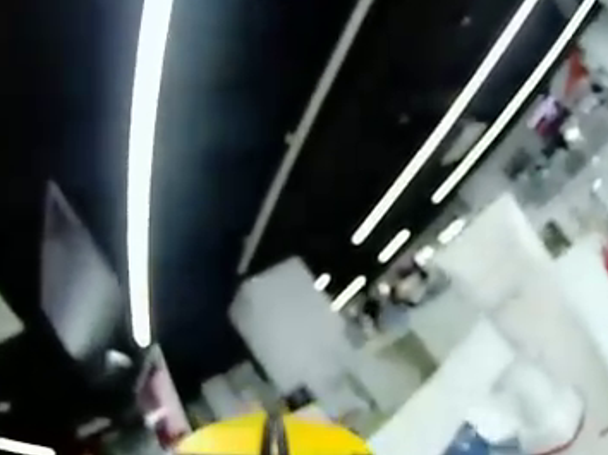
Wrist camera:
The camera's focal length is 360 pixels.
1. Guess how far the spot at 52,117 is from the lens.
About 189 centimeters from the camera.
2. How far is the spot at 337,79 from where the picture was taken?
Around 309 centimeters.
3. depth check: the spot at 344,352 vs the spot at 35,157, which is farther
My answer is the spot at 344,352.
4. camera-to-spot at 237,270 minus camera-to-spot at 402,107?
Around 92 centimeters, I think.
